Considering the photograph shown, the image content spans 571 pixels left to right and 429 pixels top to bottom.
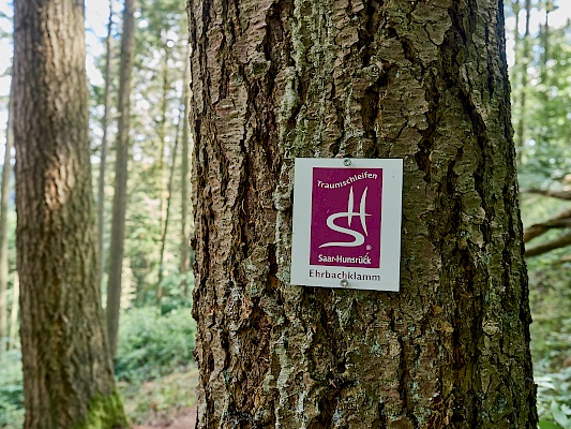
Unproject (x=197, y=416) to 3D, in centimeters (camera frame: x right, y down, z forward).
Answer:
(-19, 43, 100)

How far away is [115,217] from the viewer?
858cm

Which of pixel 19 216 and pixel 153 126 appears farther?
pixel 153 126

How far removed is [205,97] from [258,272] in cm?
39

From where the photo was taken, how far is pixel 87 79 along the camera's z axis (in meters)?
4.15

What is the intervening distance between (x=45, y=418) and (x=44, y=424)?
0.04m

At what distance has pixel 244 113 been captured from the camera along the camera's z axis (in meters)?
0.91

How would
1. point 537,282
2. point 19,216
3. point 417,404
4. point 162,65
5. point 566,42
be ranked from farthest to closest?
point 162,65
point 566,42
point 537,282
point 19,216
point 417,404

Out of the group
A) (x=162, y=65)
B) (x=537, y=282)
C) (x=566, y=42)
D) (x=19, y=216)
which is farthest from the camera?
(x=162, y=65)

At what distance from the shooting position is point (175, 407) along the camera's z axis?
6294mm

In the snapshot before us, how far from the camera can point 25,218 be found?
3812 millimetres

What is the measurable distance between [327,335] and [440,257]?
0.80 ft

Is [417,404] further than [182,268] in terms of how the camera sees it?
No

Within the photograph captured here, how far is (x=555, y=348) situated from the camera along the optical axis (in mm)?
4477

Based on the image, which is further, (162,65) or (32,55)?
(162,65)

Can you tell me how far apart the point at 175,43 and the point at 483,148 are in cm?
1346

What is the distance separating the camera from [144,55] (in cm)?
1319

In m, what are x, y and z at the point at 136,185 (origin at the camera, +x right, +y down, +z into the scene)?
(-5.12, -1.01, 16.16)

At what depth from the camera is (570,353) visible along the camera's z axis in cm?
414

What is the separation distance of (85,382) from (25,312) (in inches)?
30.6

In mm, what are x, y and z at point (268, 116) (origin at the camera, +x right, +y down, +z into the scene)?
(-32, -186, 885)

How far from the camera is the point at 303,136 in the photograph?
86 cm

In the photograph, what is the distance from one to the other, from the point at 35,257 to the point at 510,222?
3.80 meters
